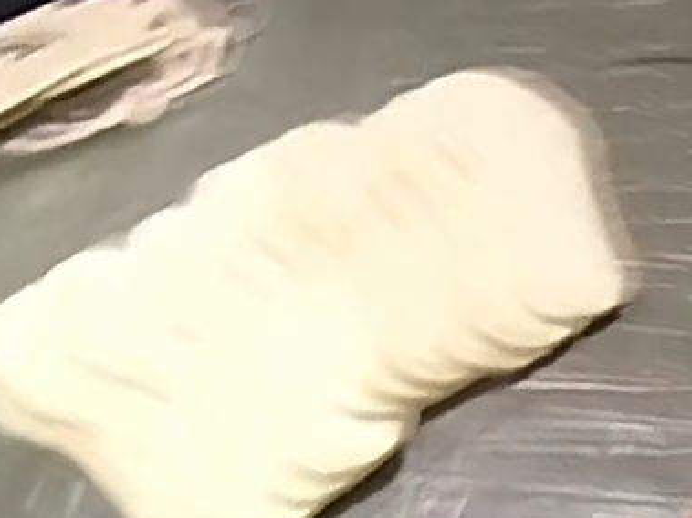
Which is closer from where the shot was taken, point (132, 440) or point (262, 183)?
point (132, 440)

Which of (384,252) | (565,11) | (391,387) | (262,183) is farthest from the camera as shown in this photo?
(565,11)

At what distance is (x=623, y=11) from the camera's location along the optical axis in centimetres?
78.1

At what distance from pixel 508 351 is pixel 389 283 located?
8.4 centimetres

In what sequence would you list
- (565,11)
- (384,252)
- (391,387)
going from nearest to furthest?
(391,387) < (384,252) < (565,11)

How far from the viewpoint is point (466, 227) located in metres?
0.64

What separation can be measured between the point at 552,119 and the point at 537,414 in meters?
0.24

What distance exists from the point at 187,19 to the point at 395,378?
437 mm

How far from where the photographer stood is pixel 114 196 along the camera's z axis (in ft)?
2.46

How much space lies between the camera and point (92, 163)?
778mm

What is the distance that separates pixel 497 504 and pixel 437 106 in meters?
0.30

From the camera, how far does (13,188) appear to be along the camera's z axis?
78.0 cm

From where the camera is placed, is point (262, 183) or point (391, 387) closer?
point (391, 387)

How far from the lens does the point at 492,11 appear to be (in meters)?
0.81

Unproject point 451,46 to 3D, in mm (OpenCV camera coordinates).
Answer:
(81, -162, 822)

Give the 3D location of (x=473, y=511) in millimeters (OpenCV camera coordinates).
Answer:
(59, 117, 507)

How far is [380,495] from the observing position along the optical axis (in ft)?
1.73

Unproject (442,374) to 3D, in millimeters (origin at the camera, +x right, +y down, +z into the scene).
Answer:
(49, 59, 552)

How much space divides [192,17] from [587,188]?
382 millimetres

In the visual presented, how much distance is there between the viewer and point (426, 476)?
528 mm

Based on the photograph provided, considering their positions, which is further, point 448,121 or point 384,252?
point 448,121

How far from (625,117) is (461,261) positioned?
0.560ft

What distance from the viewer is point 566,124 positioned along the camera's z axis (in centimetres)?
69.9
